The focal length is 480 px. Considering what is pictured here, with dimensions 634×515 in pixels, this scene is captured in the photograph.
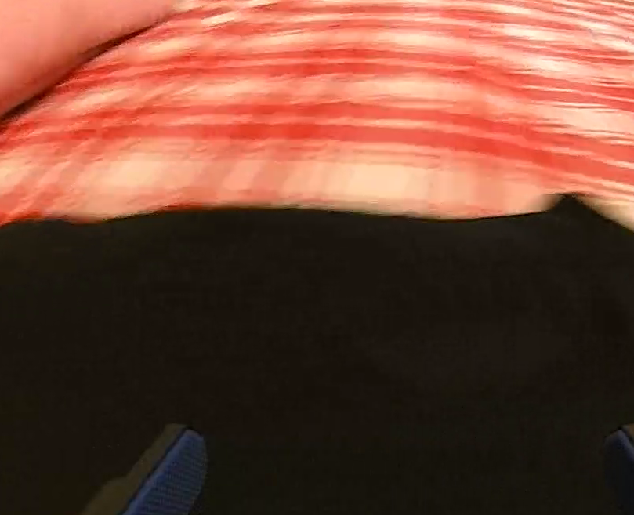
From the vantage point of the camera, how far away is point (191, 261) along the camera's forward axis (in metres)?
0.184

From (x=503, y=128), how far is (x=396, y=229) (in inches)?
7.82

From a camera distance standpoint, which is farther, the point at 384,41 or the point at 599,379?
the point at 384,41

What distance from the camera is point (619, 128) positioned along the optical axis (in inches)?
13.55

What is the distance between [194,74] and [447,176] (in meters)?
0.335

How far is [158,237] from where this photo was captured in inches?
7.63

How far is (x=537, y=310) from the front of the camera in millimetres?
158

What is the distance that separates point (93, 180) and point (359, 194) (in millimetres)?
188

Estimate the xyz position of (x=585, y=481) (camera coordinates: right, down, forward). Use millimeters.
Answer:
(77, 66, 114)

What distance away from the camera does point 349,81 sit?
418mm

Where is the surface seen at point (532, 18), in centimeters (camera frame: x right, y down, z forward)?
(34.5, -41.7, 68.5)

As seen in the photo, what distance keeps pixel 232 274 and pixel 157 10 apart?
0.750 metres

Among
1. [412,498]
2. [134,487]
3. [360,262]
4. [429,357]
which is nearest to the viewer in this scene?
[134,487]

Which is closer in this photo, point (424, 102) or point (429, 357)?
point (429, 357)

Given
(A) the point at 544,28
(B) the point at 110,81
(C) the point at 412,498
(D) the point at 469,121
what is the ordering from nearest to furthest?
1. (C) the point at 412,498
2. (D) the point at 469,121
3. (B) the point at 110,81
4. (A) the point at 544,28

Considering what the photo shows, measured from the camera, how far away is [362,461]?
0.128 metres

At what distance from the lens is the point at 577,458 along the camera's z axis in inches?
4.72

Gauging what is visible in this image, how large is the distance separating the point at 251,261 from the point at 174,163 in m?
0.166

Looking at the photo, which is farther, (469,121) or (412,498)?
(469,121)

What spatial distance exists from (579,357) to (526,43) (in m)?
0.557

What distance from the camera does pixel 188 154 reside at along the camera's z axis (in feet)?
1.056

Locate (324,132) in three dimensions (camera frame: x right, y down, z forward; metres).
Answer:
(0.003, -0.087, 0.329)

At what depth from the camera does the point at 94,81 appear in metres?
0.524
